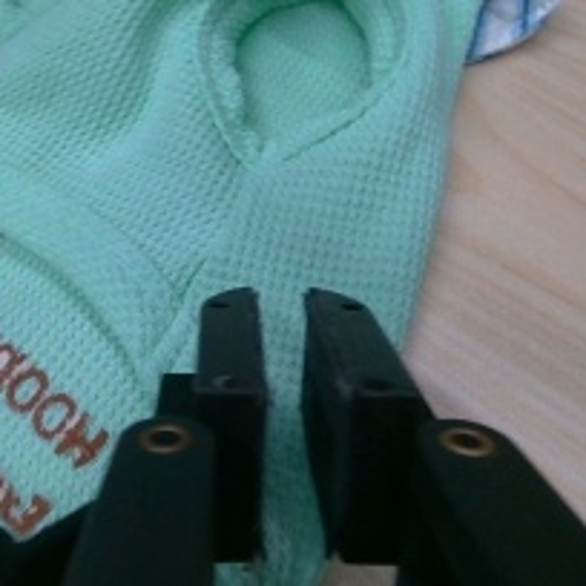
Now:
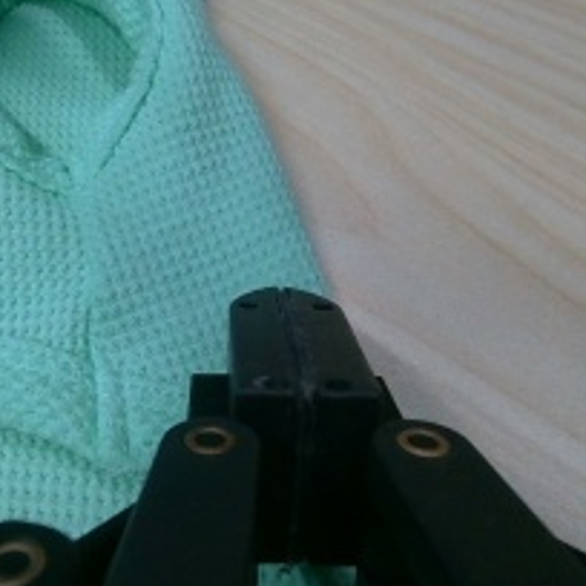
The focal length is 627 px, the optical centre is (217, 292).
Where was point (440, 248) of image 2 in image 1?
[532, 202]
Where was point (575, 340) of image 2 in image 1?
out of view
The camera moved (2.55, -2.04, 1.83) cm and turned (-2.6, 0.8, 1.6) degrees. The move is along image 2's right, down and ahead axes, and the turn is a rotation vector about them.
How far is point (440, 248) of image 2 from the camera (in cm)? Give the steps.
Same point in image 1: (532, 202)
Lens distortion: small
With the camera's turn undone = (532, 202) rotated by (2.6, -0.8, -1.6) degrees = (521, 165)
Disparity in y = 165 - 248 = -83 px
Pixels from centre = 165 - 292 = -127 px
Depth = (focal length × move down - pixels from centre × move ahead) / disparity = (627 × (-2.04) - (-127) × 1.83) / (-83) = (-1279.08 - (-232.41)) / (-83) = -1046.67 / (-83) = 12.6 cm
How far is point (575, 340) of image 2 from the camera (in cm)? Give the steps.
Same point in image 1: out of view, so can't triangulate
Depth ≈ 11.6 cm
